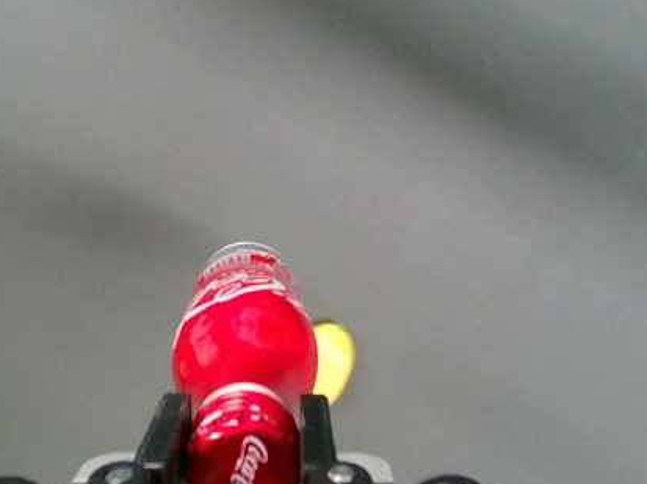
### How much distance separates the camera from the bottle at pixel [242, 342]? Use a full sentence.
The photo places the bottle at pixel [242, 342] at a depth of 17.5 cm.

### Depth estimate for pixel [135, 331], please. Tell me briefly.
Pixel [135, 331] sits 57.6 cm from the camera.

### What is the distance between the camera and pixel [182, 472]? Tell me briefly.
The camera is separated from pixel [182, 472] by 14.0 cm.

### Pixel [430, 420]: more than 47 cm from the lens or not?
yes

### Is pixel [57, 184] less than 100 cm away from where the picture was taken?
yes

